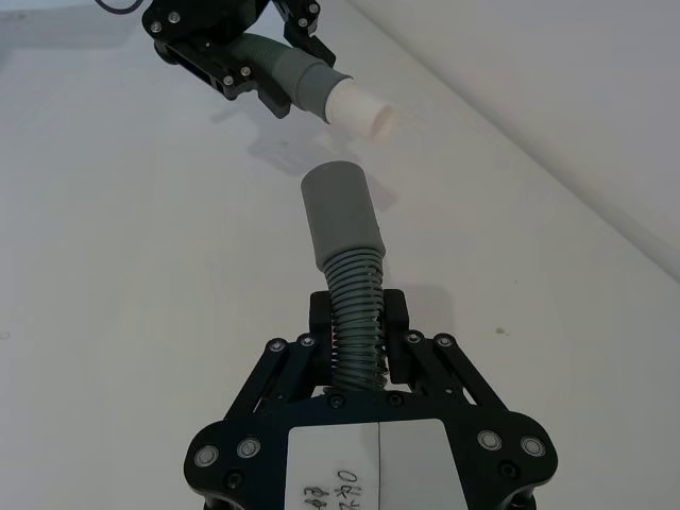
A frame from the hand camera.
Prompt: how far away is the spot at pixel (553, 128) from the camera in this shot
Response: Estimated at 40.2 centimeters.

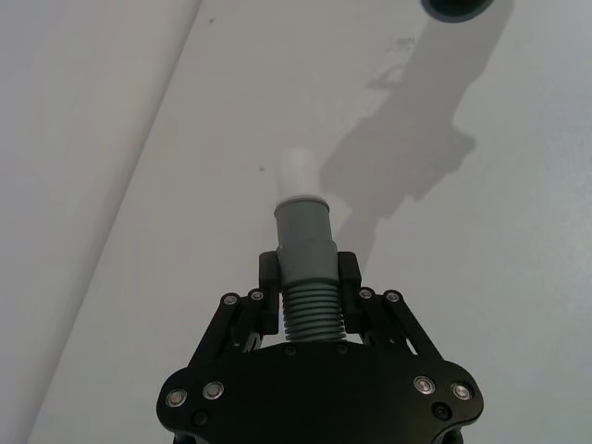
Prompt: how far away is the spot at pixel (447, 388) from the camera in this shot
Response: Estimated at 9.5 centimeters.

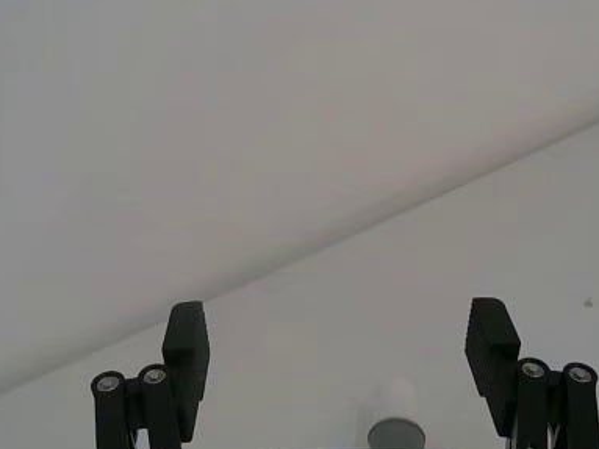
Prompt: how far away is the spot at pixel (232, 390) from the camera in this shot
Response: Estimated at 34.5 centimeters.

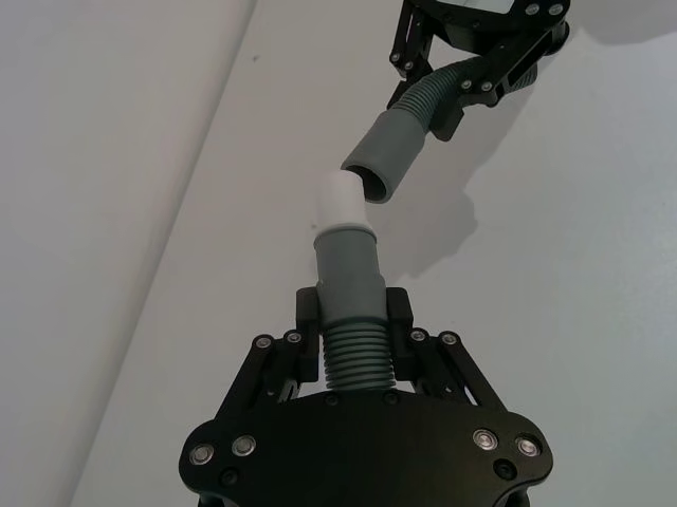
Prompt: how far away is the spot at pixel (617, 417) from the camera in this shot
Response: Estimated at 22.2 centimeters.

